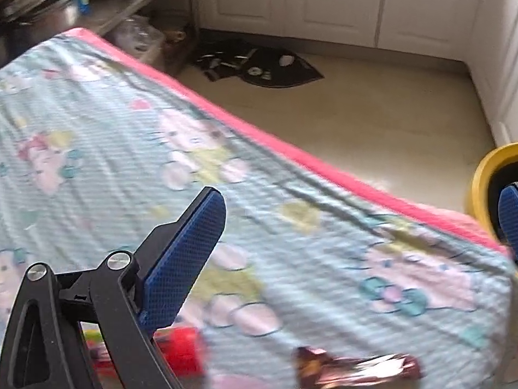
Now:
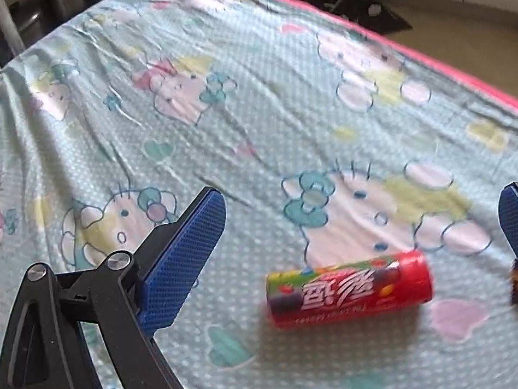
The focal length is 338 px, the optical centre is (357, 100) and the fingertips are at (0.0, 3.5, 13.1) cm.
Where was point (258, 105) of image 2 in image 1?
[98, 182]
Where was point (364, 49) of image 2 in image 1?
[199, 126]
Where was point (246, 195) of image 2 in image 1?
[82, 263]
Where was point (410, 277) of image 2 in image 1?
[177, 351]
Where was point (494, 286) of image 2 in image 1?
[281, 368]
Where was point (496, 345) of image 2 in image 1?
out of view
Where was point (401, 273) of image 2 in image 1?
[170, 347]
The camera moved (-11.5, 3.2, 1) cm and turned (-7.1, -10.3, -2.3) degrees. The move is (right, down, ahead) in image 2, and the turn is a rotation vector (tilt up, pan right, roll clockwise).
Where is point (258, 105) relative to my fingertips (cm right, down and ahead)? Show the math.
In image 1: (98, 182)
Lens distortion: too large to triangulate
Estimated depth: about 28.2 cm
Right of the camera: about -8.5 cm
Down from the camera: about 0.5 cm
Offset = (right, down, depth) - fingertips = (-8.5, 0.5, 28.2) - (0.0, 3.5, 13.1) = (-8.5, -3.0, 15.1) cm
Is that point where the fingertips would close? no
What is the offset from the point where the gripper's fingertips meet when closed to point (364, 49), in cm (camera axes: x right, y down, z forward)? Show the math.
In image 1: (199, 126)
Lens distortion: too large to triangulate
Estimated depth: about 34.9 cm
Right of the camera = (x - centre x) * depth / focal length = (364 - 357) * 34.9 / 338 = 0.7 cm
Down from the camera = (y - centre y) * depth / focal length = (49 - 100) * 34.9 / 338 = -5.3 cm
Offset = (right, down, depth) - fingertips = (0.7, -5.3, 34.9) - (0.0, 3.5, 13.1) = (0.7, -8.8, 21.8) cm
Is that point where the fingertips would close? no
